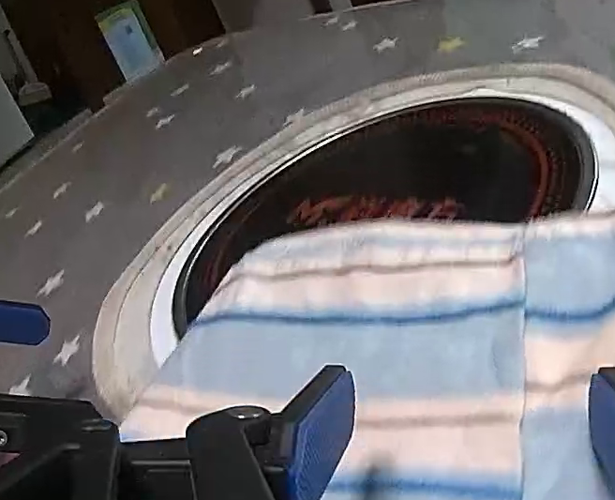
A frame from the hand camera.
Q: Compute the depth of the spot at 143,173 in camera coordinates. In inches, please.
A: about 23.1 inches
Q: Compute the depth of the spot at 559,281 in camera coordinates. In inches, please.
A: about 7.9 inches
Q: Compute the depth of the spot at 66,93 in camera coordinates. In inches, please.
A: about 178.9 inches
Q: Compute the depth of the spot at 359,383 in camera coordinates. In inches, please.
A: about 8.6 inches
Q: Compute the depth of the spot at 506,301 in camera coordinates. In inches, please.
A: about 8.2 inches
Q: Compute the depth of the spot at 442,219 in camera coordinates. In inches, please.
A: about 13.1 inches
